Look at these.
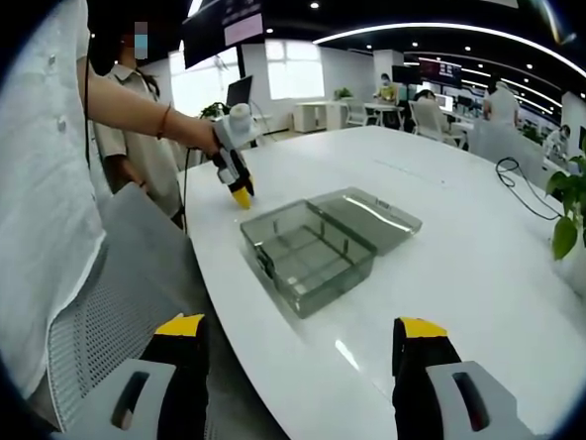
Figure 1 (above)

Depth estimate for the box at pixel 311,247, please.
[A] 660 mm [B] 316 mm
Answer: [B] 316 mm
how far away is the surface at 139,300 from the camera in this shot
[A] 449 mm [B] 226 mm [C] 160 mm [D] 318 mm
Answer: [C] 160 mm
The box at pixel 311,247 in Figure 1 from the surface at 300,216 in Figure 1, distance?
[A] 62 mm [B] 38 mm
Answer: [A] 62 mm
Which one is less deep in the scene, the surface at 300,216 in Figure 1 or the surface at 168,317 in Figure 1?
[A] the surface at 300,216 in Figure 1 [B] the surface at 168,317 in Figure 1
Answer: [B] the surface at 168,317 in Figure 1
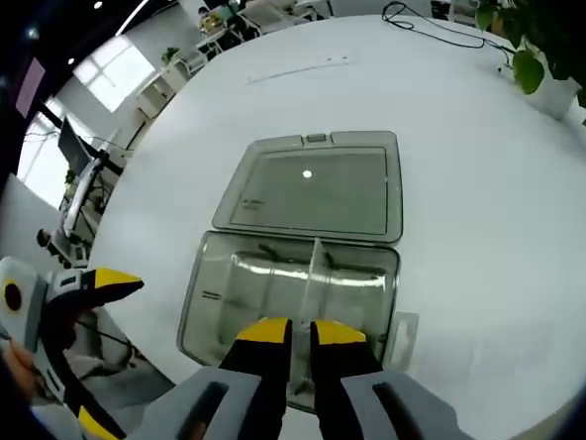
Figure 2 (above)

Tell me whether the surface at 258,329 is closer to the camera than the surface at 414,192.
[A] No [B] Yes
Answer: [B] Yes
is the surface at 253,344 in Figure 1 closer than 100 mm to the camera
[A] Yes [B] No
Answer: [B] No
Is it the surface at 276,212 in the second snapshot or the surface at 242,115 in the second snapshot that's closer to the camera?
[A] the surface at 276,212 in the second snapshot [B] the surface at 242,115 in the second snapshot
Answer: [A] the surface at 276,212 in the second snapshot
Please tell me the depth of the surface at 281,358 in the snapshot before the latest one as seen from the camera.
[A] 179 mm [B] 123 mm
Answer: [A] 179 mm
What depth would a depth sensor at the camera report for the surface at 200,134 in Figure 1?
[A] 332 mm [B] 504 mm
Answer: [A] 332 mm
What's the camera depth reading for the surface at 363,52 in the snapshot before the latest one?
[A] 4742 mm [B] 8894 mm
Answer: [A] 4742 mm
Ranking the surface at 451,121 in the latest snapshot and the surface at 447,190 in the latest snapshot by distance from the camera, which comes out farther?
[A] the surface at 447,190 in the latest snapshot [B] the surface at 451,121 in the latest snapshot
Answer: [B] the surface at 451,121 in the latest snapshot
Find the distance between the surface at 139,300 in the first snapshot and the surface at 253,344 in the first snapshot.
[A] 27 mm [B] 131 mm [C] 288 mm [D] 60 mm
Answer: [B] 131 mm
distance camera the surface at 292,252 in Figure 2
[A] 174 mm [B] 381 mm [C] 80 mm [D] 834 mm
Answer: [A] 174 mm
